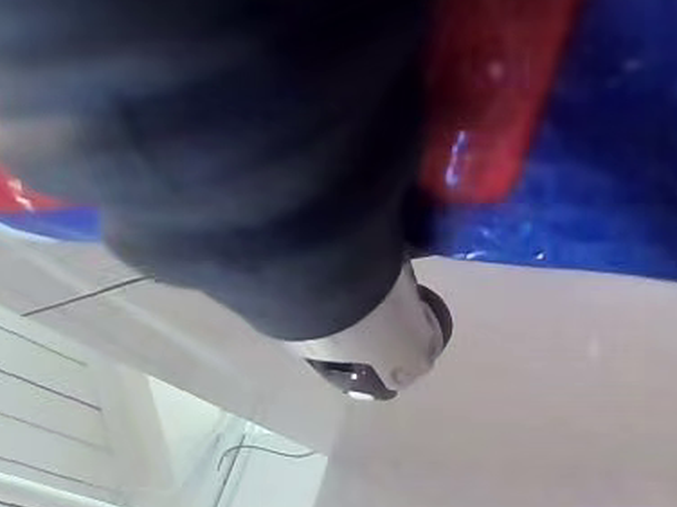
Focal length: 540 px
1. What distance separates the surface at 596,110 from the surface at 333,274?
4.5 centimetres
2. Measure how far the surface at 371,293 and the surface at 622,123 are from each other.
4.7 centimetres
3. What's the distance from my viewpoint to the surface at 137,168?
7.2 centimetres
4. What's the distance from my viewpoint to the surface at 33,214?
11.9 centimetres
